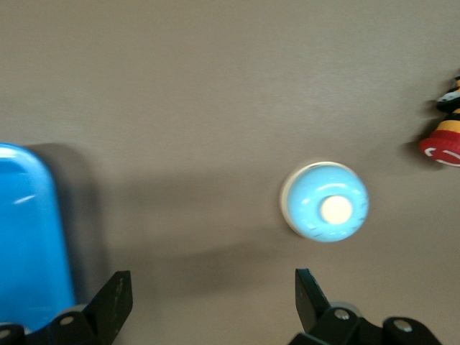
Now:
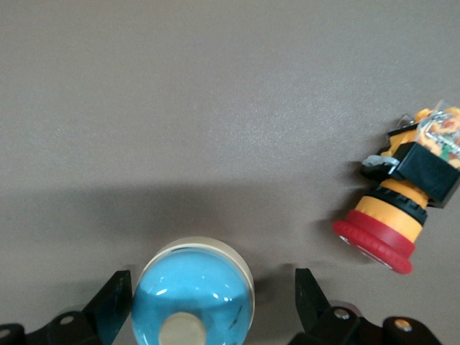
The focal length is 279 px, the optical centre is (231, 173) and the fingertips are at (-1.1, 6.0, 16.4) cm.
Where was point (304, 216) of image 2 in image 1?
[396, 141]
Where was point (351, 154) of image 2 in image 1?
[428, 95]
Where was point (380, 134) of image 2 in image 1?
[449, 79]
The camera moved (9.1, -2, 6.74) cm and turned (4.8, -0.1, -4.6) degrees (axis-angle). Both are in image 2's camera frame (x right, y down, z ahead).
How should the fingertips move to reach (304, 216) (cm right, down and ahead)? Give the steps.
Same point in image 1: (396, 141)
Lens distortion: small
Without the rotation = (396, 141) rotated by (-4.8, 0.1, 4.6) degrees = (397, 178)
Parallax in x = 397 - 304 = 93 px
Pixels from centre = 397 - 231 = 166 px
Depth = (focal length * move right - pixels from centre * move ahead) / parallax = (279 * 9.1 - 166 * 6.74) / 93 = (2538.9 - 1118.84) / 93 = 1420.06 / 93 = 15.3 cm
Right of the camera = (x - centre x) * depth / focal length = (304 - 231) * 15.3 / 279 = 4.0 cm
Down from the camera = (y - centre y) * depth / focal length = (216 - 173) * 15.3 / 279 = 2.4 cm
Offset = (right, down, depth) - fingertips = (4.0, 2.4, 15.3) - (-1.1, 6.0, 16.4) = (5.1, -3.6, -1.1) cm
If I closed now, would that point be between the fingertips? no
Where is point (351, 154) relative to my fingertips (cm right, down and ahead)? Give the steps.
Same point in image 1: (428, 95)
Lens distortion: small
Without the rotation = (428, 95) rotated by (-4.8, 0.1, 4.6) degrees = (430, 135)
Parallax in x = 430 - 351 = 79 px
Pixels from centre = 430 - 231 = 199 px
Depth = (focal length * move right - pixels from centre * move ahead) / parallax = (279 * 9.1 - 199 * 6.74) / 79 = (2538.9 - 1341.26) / 79 = 1197.64 / 79 = 15.2 cm
Right of the camera = (x - centre x) * depth / focal length = (351 - 231) * 15.2 / 279 = 6.5 cm
Down from the camera = (y - centre y) * depth / focal length = (154 - 173) * 15.2 / 279 = -1.0 cm
Offset = (right, down, depth) - fingertips = (6.5, -1.0, 15.2) - (-1.1, 6.0, 16.4) = (7.6, -7.0, -1.2) cm
If I closed now, would that point be between the fingertips? no
